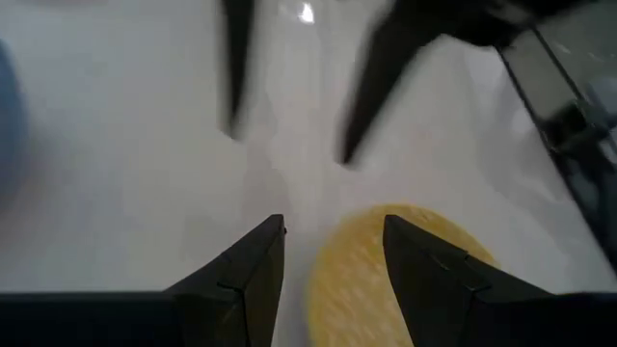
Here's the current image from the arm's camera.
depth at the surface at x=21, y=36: 0.272 m
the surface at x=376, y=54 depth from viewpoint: 0.116 m
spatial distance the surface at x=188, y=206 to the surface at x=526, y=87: 0.458 m
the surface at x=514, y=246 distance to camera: 0.274 m
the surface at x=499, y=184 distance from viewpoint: 0.311 m
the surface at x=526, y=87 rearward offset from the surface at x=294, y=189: 0.171 m
